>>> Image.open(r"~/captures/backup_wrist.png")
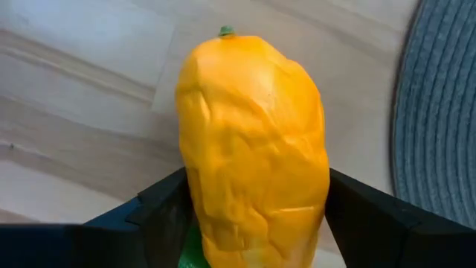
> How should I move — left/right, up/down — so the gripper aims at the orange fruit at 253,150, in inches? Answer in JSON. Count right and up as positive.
{"right_in": -0.2, "up_in": 1.0}
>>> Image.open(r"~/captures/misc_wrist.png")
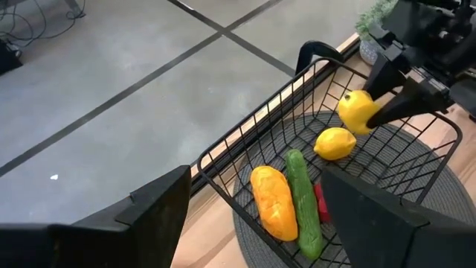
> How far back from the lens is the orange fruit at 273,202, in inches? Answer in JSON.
{"value_in": 13.3}
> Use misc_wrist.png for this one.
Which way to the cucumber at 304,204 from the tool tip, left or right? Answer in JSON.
{"value": "right"}
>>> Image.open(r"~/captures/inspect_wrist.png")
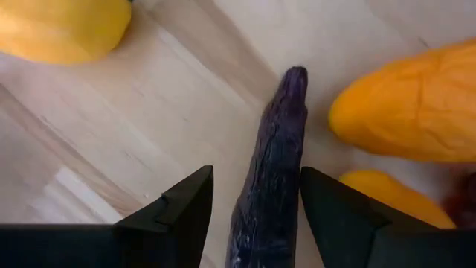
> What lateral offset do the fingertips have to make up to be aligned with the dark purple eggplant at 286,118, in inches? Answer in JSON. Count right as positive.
{"right_in": 0.4}
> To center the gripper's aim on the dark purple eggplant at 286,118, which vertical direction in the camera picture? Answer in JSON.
{"value": "up"}
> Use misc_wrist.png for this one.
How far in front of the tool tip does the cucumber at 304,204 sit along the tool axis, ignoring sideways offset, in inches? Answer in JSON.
{"value_in": 7.8}
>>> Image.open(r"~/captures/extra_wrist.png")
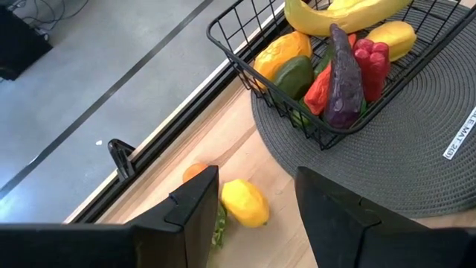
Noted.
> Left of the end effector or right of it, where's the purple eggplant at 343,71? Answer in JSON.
{"value": "right"}
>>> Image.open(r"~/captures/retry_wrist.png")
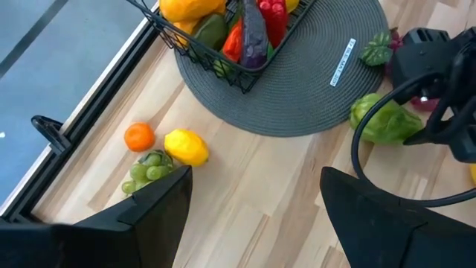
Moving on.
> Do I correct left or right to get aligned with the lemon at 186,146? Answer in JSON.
{"value": "left"}
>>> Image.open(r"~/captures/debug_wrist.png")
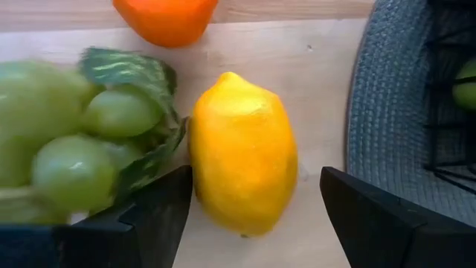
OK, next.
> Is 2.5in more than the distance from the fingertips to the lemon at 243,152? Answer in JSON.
{"value": true}
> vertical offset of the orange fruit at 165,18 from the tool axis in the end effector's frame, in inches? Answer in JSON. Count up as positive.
{"up_in": 2.6}
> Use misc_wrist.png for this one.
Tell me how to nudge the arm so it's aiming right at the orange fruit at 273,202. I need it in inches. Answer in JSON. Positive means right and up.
{"right_in": 1.4, "up_in": -5.8}
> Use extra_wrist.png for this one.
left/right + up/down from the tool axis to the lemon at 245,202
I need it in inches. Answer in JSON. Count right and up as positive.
{"right_in": -0.2, "up_in": -4.5}
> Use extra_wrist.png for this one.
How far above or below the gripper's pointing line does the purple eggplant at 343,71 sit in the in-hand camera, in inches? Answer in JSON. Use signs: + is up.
{"up_in": 1.3}
